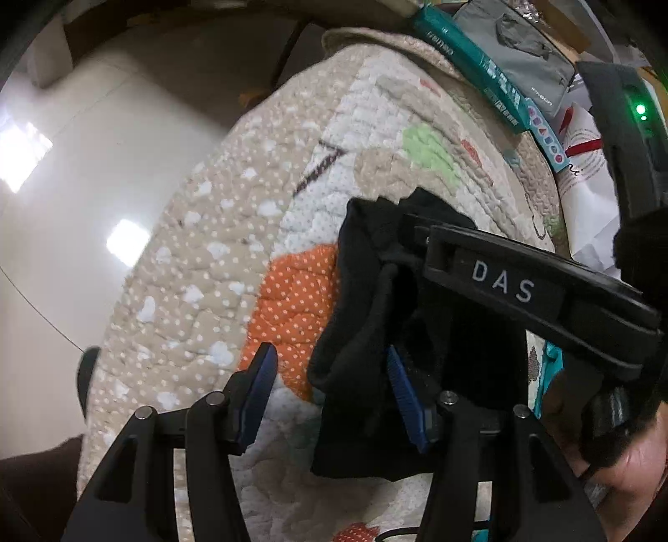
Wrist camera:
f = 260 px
1. The spot at pixel <284, 435> and the spot at pixel <419, 124>: how much farther off is the second one? A rough figure will do.
13 centimetres
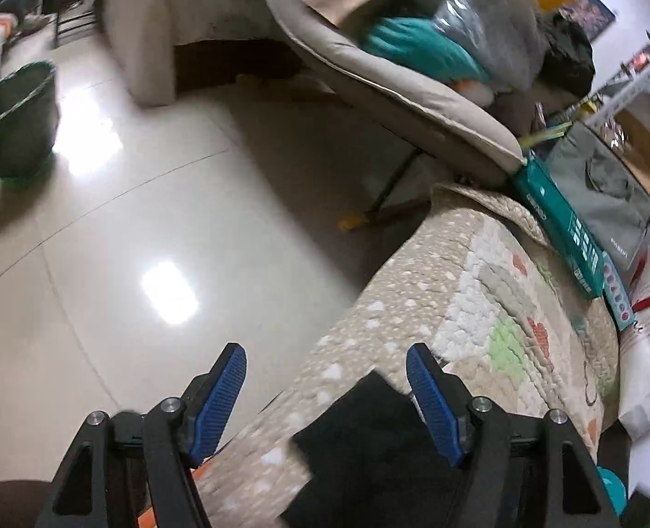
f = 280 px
2. The spot at pixel <248, 451> and the spot at pixel <556, 221>: how much farther off is the second one? A rough figure will do.
23 centimetres
